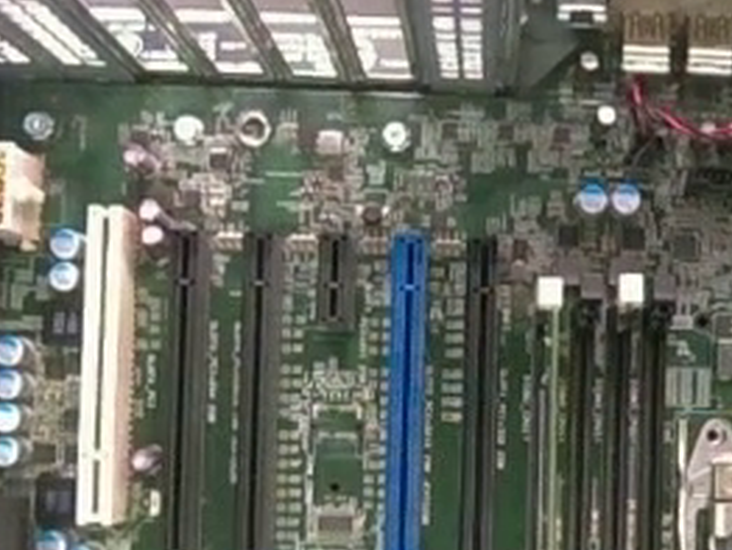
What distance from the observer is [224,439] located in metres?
0.31

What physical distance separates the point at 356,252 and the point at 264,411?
2.02 inches

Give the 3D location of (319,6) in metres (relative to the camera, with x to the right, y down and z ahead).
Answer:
(-0.009, -0.061, 0.264)

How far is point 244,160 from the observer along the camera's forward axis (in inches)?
12.77

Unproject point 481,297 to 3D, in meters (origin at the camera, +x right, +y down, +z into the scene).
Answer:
(0.033, 0.006, 0.307)

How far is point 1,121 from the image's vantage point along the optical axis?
33.3 cm

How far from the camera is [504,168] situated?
1.037 ft

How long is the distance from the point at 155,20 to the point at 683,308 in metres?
0.16

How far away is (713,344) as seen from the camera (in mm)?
303

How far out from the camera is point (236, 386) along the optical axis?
31.6 cm

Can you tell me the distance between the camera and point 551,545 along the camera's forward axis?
0.982ft

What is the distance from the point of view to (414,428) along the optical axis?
30.4 cm

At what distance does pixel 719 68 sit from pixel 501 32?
0.07 metres

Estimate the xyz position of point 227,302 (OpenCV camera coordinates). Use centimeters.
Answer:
(-3.8, 0.8, 31.9)

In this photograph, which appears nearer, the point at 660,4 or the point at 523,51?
the point at 660,4

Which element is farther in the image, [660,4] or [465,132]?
[465,132]

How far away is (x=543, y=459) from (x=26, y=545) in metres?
0.14

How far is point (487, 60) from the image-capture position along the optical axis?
290mm

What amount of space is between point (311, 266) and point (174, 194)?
0.04m

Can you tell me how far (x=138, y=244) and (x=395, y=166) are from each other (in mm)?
75
